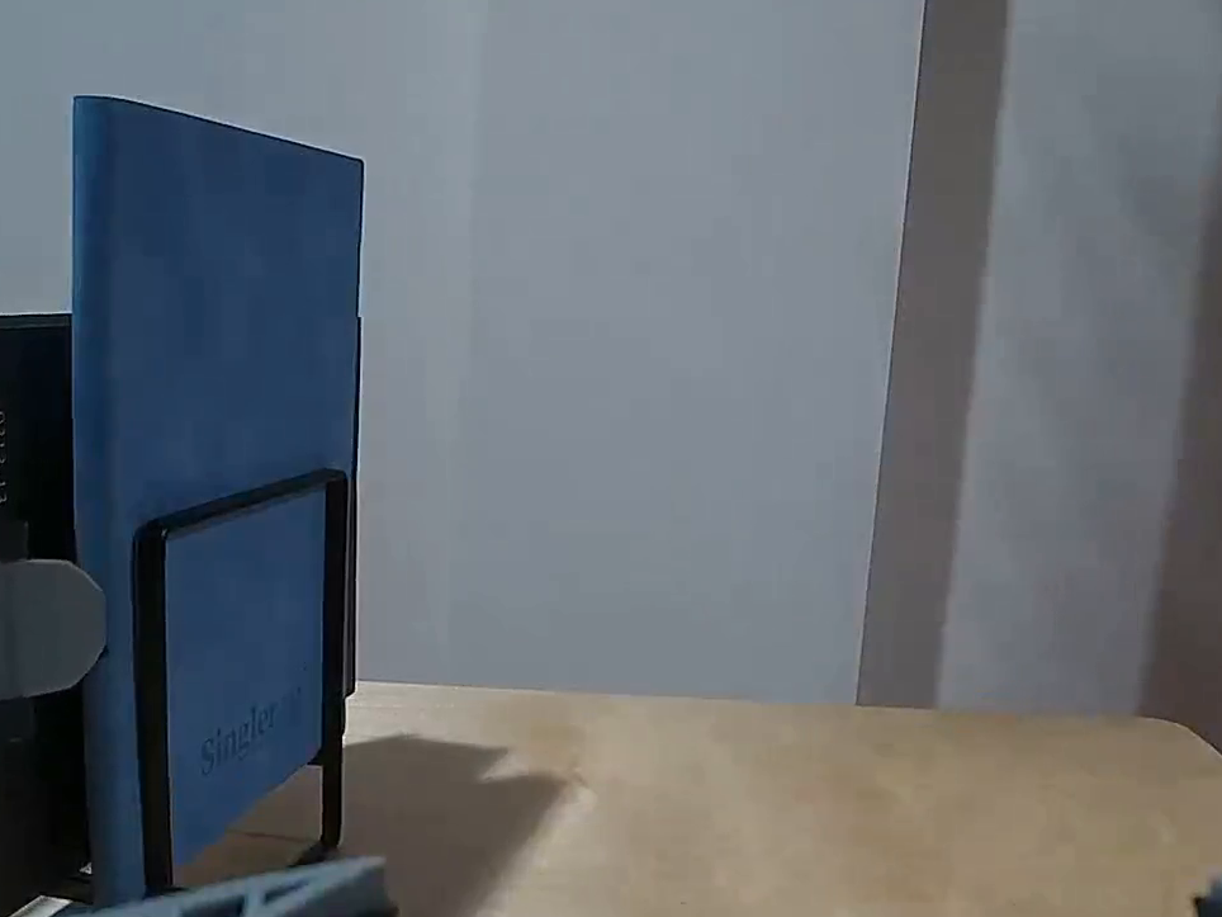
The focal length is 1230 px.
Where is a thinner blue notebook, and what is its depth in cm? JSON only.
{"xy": [209, 239], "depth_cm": 32.5}
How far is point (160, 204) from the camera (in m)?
0.300
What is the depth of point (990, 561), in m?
1.720
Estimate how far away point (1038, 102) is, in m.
1.616
